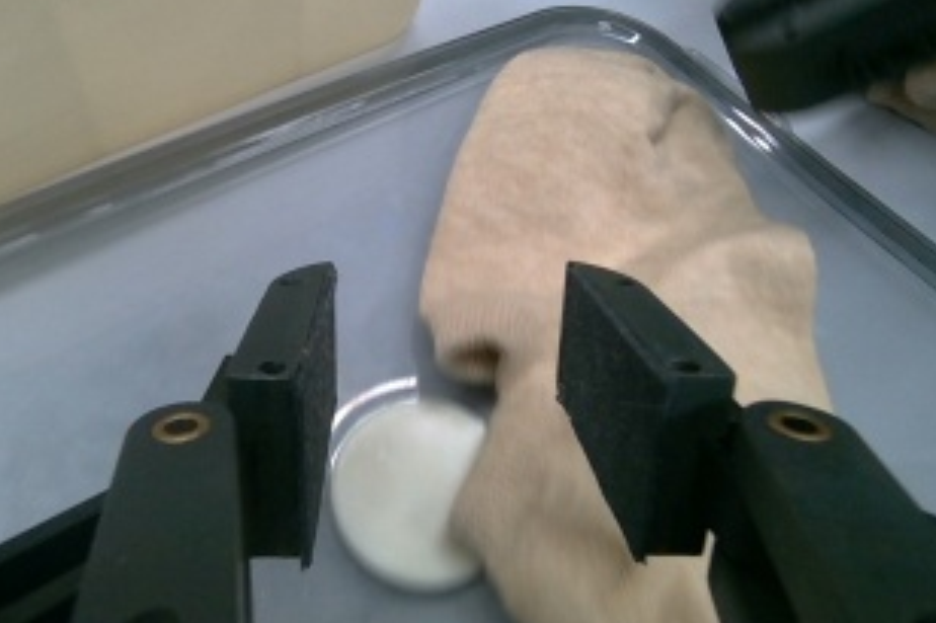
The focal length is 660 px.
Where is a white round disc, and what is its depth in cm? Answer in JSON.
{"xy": [408, 487], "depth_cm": 12.5}
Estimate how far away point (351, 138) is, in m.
0.179
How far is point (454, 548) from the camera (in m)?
0.120
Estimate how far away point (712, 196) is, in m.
0.155
